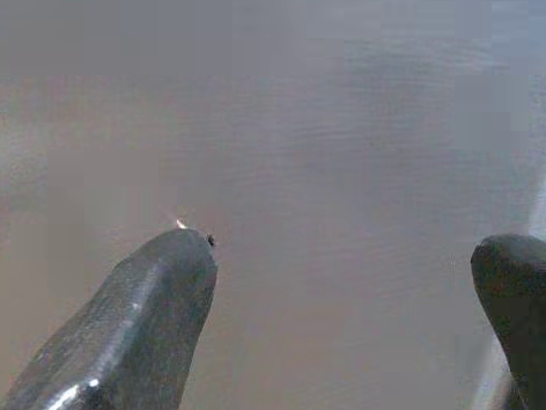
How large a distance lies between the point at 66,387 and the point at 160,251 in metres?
0.03

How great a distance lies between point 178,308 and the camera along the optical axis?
0.265 ft

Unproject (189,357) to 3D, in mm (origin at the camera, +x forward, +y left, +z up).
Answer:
(90, 16, -29)

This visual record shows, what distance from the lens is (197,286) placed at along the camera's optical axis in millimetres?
91

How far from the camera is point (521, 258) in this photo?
8.1 centimetres

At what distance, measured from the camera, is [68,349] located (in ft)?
0.21

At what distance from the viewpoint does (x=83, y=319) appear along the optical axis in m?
0.07

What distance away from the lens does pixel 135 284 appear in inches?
2.91

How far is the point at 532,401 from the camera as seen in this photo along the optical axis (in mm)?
77

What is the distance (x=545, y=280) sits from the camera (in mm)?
73

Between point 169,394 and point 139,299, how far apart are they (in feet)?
0.06

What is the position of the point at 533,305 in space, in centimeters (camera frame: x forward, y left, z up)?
(7.6, -4.4, -1.7)

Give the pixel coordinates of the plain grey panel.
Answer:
[341, 101]

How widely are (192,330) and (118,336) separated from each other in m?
0.03

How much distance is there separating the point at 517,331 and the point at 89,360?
0.235 ft
